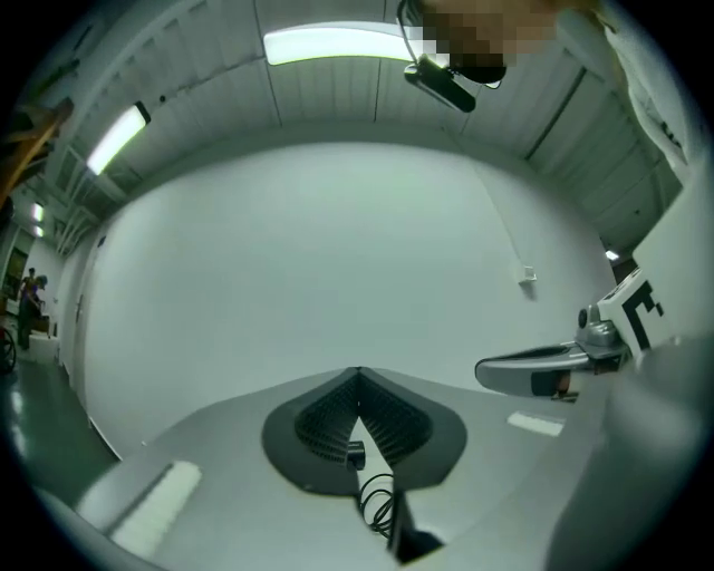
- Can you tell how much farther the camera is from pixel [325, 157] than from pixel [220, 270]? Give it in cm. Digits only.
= 22.8
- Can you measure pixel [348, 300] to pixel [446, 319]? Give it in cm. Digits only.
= 32.9
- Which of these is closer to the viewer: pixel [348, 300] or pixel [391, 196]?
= pixel [348, 300]
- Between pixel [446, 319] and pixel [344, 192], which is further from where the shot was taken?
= pixel [344, 192]
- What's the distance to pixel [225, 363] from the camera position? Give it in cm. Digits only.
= 45.7
